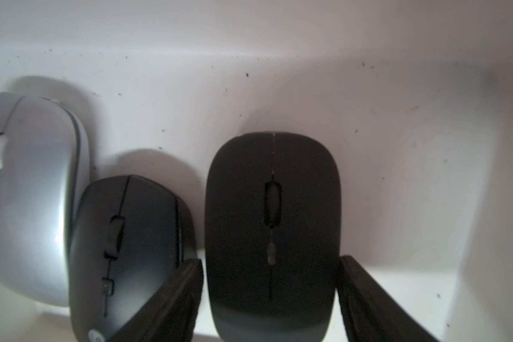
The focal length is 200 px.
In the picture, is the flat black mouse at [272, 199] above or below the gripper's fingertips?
above
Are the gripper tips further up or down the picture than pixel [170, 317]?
up
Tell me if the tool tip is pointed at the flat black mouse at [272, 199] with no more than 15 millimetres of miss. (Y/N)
N
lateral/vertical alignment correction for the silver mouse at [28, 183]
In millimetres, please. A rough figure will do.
105 to the left, then 39 up
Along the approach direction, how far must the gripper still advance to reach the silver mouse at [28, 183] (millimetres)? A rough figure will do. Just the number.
11
